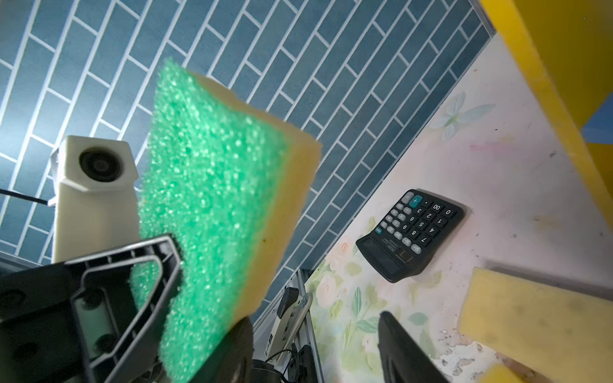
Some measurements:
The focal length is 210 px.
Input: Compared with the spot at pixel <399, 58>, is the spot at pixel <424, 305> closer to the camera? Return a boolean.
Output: true
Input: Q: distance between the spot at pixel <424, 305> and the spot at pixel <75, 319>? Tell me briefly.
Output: The distance is about 0.34 metres.
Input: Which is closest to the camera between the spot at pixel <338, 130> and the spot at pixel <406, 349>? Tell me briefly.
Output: The spot at pixel <406, 349>, I think.
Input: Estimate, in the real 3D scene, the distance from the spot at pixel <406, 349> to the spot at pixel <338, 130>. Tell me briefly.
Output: I get 0.48 metres.
